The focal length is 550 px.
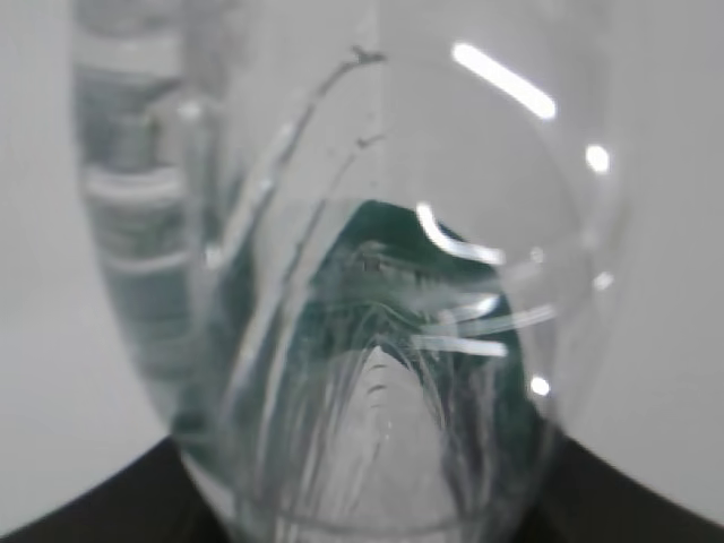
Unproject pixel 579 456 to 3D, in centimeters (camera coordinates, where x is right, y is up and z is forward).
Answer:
(2.9, -2.8, 7.6)

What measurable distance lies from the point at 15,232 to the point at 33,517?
0.156 m

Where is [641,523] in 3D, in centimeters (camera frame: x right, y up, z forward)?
(3.0, -3.0, 6.1)

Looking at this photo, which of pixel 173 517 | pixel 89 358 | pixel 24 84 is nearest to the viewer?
pixel 173 517

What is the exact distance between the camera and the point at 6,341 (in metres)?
0.265

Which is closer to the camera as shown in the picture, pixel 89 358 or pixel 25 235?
pixel 25 235

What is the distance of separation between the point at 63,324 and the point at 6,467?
7.4 cm

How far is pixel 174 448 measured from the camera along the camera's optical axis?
81 millimetres

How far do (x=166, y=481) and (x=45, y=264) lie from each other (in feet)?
0.827

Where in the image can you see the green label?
(396,294)

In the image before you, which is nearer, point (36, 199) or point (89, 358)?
point (36, 199)

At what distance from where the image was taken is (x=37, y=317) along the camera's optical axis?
282 millimetres

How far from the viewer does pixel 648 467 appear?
0.317 meters

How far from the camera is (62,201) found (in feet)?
0.944

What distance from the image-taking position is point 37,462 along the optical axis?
0.973ft

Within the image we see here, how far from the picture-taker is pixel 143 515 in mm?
63

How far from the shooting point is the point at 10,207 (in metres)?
0.257
